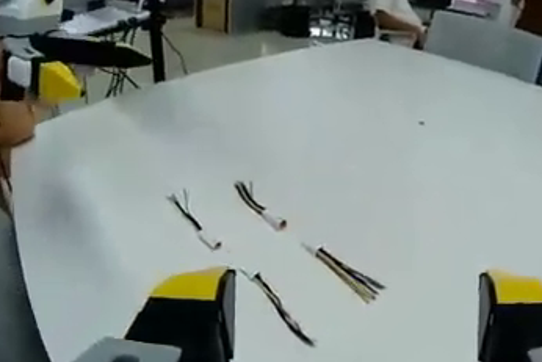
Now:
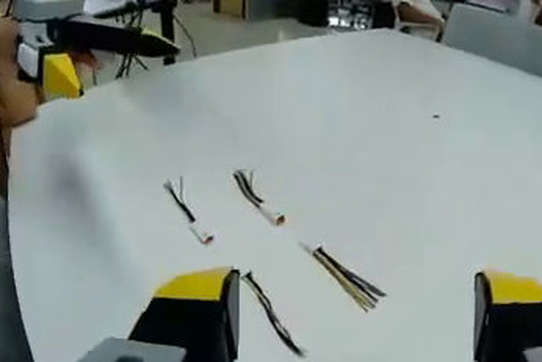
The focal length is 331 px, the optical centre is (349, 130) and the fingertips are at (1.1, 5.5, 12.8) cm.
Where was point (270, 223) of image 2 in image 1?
[272, 228]
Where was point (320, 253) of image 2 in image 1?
[322, 253]
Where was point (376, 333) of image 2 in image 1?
[378, 323]
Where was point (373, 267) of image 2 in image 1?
[371, 263]
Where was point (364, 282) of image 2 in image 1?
[365, 277]
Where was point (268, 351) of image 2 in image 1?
[277, 344]
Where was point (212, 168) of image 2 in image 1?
[212, 179]
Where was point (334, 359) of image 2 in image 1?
[341, 347]
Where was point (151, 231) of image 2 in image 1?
[154, 241]
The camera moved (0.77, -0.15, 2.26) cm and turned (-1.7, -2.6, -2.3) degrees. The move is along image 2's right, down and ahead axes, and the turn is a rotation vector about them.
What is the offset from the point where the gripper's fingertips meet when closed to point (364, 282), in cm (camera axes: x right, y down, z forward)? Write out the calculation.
Same point in image 1: (365, 277)
Lens distortion: too large to triangulate
Depth by eye ≈ 23.8 cm
Right of the camera ≈ 1.2 cm
Down from the camera ≈ 11.9 cm
Offset = (right, down, depth) - fingertips = (1.2, 11.9, 23.8) - (1.1, 5.5, 12.8) = (0.1, 6.4, 11.0) cm
Would closing now pinch that exact spot? no
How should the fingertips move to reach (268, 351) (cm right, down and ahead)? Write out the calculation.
Same point in image 1: (277, 344)
Lens distortion: too large to triangulate
Depth by eye ≈ 17.5 cm
Right of the camera ≈ -5.2 cm
Down from the camera ≈ 14.4 cm
Offset = (right, down, depth) - fingertips = (-5.2, 14.4, 17.5) - (1.1, 5.5, 12.8) = (-6.3, 8.9, 4.7) cm
Would closing now pinch that exact spot? no
